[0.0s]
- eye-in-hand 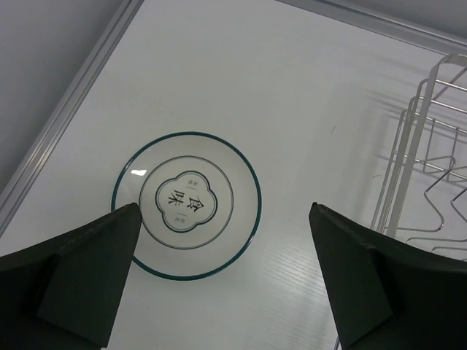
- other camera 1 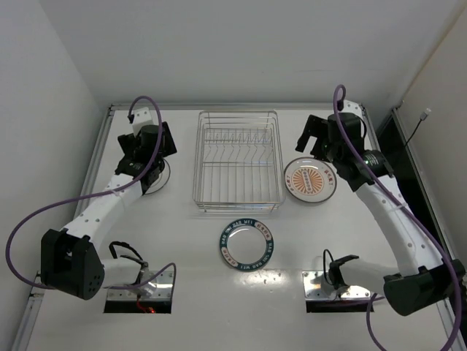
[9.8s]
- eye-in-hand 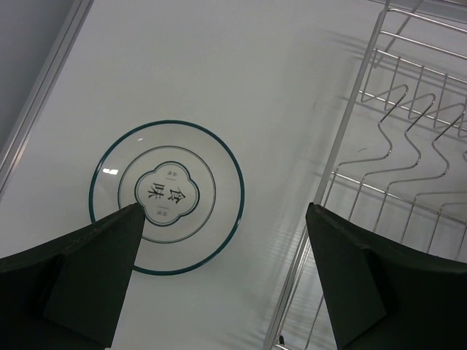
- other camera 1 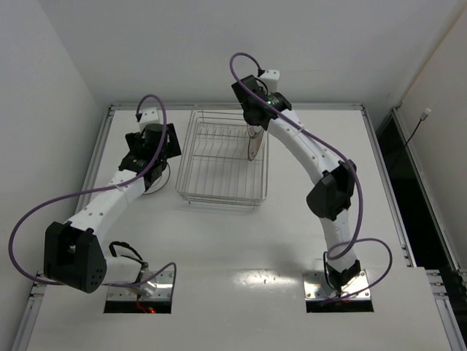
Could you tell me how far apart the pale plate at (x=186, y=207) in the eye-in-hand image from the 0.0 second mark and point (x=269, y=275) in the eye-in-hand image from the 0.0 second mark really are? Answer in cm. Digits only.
13.1
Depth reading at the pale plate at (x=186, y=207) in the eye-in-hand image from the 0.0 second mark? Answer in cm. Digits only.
36.0
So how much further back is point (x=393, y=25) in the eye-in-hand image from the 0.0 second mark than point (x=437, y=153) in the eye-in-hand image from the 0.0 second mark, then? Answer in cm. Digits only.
6.1
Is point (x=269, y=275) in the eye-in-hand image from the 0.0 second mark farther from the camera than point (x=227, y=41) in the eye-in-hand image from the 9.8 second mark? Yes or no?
no
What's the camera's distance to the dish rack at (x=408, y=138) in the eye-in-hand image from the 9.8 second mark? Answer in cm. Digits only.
36.0
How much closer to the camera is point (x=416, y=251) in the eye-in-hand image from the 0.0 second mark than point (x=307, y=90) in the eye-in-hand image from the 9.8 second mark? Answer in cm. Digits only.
29.4
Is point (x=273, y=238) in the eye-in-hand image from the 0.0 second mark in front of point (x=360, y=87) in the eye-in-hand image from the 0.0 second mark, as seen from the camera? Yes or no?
yes
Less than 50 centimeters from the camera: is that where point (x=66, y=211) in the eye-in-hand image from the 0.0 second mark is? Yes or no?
yes
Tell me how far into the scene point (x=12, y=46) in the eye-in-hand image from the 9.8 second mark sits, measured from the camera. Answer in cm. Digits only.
38.7
